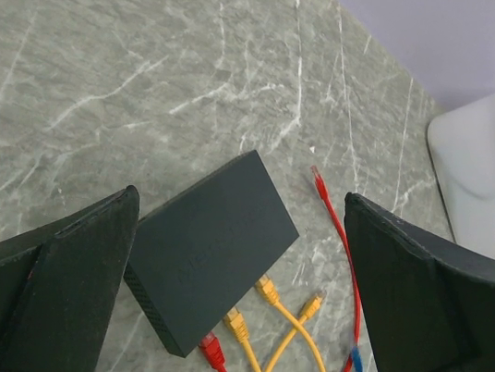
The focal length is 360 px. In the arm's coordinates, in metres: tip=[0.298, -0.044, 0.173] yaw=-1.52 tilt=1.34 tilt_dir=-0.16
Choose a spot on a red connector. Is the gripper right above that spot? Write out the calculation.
Red connector: pixel (210, 345)
Where the gripper would land: (99, 240)
Gap right in the image ~ 0.092 m
Gap up in the image ~ -0.073 m
Image right, in the arm's axes = (cos(yaw), sin(yaw)) = (cos(-1.52), sin(-1.52)) = (0.051, -0.999)
Image up, in the arm's axes = (-sin(yaw), cos(yaw)) = (0.999, 0.051)
Move = gap right * image right + gap up * image up = 0.092 * (0.051, -0.999) + (-0.073) * (0.999, 0.051) = (-0.068, -0.096) m
New position = tip + move = (0.298, -0.044) + (-0.068, -0.096) = (0.230, -0.140) m
Length of the move = sqrt((-0.068)**2 + (-0.096)**2) = 0.118 m
Lined up (within 0.02 m)? 0.118 >= 0.02, so no
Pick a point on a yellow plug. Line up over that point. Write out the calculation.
Yellow plug: pixel (265, 285)
Where the gripper would land: (99, 240)
Gap right in the image ~ 0.149 m
Gap up in the image ~ -0.026 m
Image right, in the arm's axes = (cos(yaw), sin(yaw)) = (cos(-1.52), sin(-1.52)) = (0.051, -0.999)
Image up, in the arm's axes = (-sin(yaw), cos(yaw)) = (0.999, 0.051)
Move = gap right * image right + gap up * image up = 0.149 * (0.051, -0.999) + (-0.026) * (0.999, 0.051) = (-0.018, -0.150) m
New position = tip + move = (0.298, -0.044) + (-0.018, -0.150) = (0.280, -0.194) m
Length of the move = sqrt((-0.018)**2 + (-0.150)**2) = 0.151 m
Already lined up (within 0.02 m)? 0.151 >= 0.02, so no
